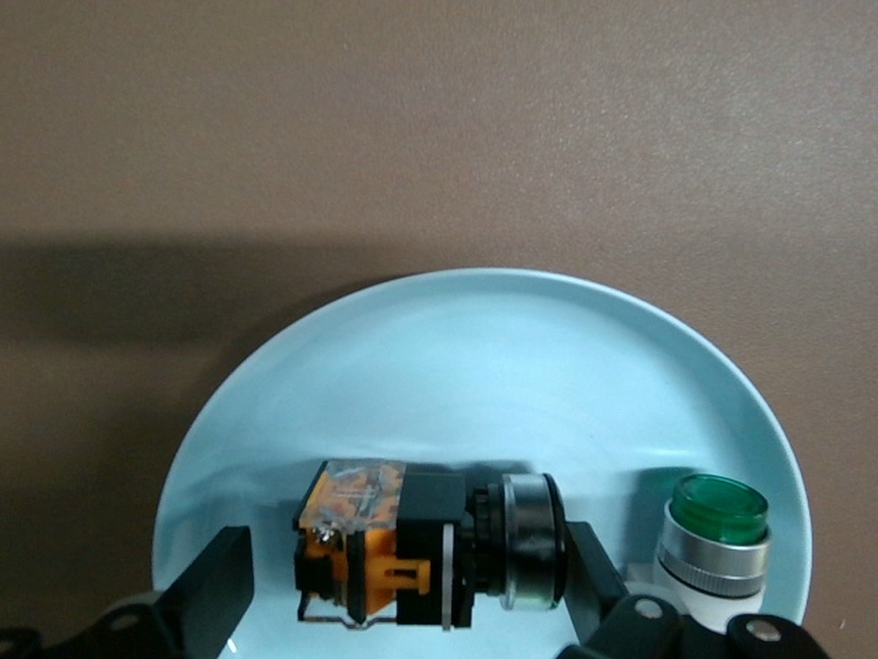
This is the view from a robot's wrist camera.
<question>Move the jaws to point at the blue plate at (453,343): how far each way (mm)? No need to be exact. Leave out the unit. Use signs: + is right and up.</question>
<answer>13, 61</answer>
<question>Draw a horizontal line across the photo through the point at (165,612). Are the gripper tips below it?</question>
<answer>nope</answer>
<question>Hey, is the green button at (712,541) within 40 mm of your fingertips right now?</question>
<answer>nope</answer>
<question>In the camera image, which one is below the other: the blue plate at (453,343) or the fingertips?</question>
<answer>the fingertips</answer>
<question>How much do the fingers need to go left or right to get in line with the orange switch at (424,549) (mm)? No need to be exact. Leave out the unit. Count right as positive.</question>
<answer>6</answer>
